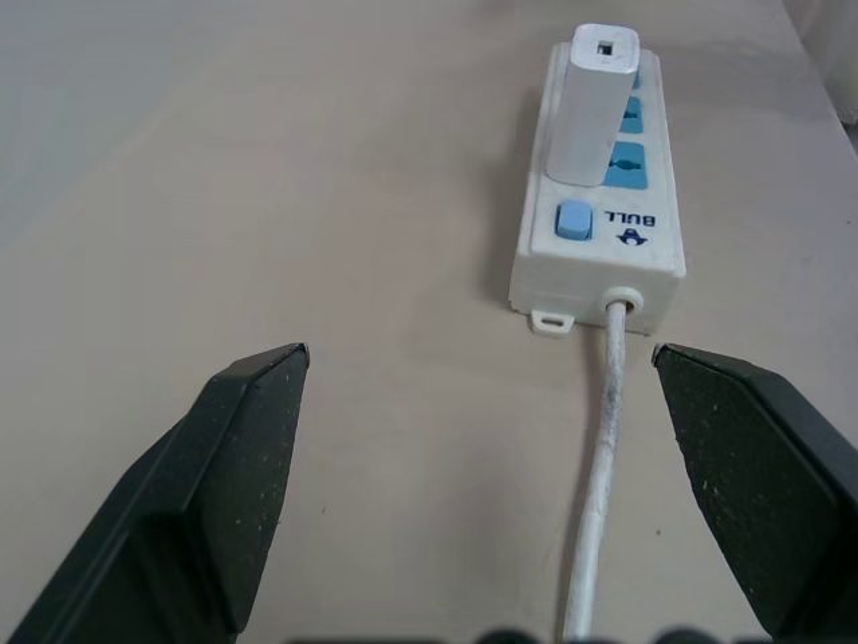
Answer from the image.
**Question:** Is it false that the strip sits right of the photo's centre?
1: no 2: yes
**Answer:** 1

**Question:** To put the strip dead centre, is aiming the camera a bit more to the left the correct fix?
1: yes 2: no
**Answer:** 2

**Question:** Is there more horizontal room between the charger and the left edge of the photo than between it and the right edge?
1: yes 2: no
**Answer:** 1

